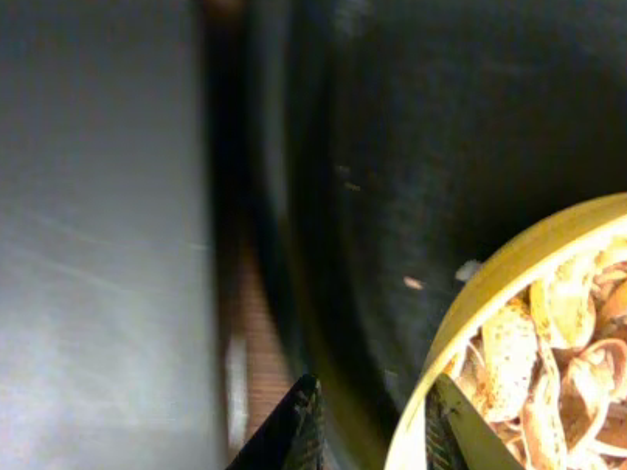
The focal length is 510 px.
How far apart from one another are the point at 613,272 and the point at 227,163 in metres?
0.09

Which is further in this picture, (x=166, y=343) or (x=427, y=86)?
(x=166, y=343)

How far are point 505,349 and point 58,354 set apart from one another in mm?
116

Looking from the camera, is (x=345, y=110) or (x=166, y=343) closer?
(x=345, y=110)

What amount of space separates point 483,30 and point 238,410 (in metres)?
0.11

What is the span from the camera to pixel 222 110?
118 millimetres

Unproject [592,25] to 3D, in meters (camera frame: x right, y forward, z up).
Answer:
(0.059, 0.099, 0.045)

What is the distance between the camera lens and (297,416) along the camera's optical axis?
7.6 centimetres

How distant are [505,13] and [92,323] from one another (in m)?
0.13

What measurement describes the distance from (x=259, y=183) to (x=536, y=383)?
7.7 centimetres

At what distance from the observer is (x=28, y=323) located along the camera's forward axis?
14.3 cm

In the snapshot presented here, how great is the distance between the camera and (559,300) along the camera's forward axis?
102 mm

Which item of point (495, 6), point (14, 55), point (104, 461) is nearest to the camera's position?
point (495, 6)

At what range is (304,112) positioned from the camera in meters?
0.11

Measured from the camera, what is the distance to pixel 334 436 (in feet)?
0.43

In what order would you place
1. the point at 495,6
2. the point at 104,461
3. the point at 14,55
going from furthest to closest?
the point at 104,461
the point at 14,55
the point at 495,6

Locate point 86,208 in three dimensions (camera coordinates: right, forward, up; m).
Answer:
(-0.055, 0.131, 0.007)

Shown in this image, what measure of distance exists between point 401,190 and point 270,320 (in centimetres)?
4.7

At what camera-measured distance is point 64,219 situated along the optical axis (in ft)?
0.44

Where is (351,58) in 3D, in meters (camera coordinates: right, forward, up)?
(0.008, 0.108, 0.038)

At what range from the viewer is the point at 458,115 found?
109 mm

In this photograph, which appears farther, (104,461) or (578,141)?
(104,461)

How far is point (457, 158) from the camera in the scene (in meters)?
0.11
